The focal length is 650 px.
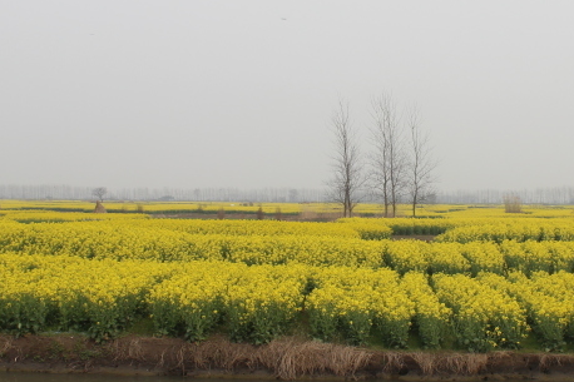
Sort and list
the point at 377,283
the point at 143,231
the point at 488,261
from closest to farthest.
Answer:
the point at 377,283 < the point at 488,261 < the point at 143,231

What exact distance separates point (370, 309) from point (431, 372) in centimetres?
220

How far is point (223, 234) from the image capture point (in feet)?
106

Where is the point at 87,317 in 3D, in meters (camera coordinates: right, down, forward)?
(-4.90, 3.21, 17.81)

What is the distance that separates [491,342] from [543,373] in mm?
1369

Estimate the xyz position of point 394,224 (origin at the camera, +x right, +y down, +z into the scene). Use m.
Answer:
(7.06, 2.24, 41.53)

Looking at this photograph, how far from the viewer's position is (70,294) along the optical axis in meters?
17.9

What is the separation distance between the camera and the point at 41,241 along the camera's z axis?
29888 mm

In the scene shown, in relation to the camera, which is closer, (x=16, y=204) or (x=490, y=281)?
(x=490, y=281)

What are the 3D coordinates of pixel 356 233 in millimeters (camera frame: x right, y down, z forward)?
(3705, 2218, 33301)

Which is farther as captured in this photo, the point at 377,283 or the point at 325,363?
the point at 377,283

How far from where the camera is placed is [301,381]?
15336 mm

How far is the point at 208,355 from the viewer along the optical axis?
16229mm

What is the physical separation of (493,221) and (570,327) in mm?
27175

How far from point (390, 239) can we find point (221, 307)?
16.1 metres

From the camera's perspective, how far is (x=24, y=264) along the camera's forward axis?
22.6 meters

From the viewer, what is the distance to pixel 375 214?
59260 mm

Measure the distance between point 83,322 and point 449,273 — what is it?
1146 centimetres

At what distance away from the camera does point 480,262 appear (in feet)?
75.4

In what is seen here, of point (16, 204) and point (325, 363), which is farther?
point (16, 204)

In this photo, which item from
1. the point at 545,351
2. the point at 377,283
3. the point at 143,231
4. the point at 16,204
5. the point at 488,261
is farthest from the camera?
the point at 16,204

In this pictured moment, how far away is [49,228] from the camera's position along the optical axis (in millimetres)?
32500

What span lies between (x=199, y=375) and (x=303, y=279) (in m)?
4.53
